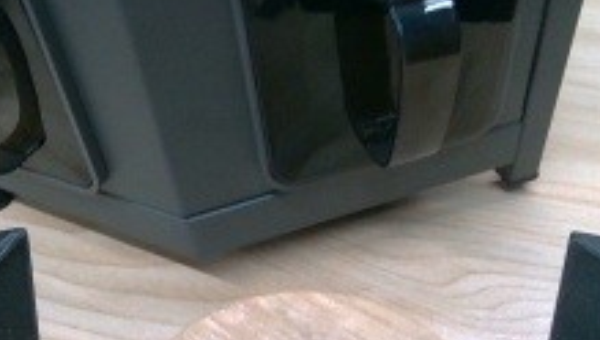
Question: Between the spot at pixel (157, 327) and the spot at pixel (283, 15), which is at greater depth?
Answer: the spot at pixel (157, 327)

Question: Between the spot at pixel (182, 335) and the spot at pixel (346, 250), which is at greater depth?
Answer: the spot at pixel (346, 250)

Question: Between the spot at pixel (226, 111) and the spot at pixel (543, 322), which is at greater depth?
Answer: the spot at pixel (543, 322)

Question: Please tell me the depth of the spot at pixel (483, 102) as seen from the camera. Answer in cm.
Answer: 20.3 cm

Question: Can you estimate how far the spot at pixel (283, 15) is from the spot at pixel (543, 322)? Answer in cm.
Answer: 13.4 cm

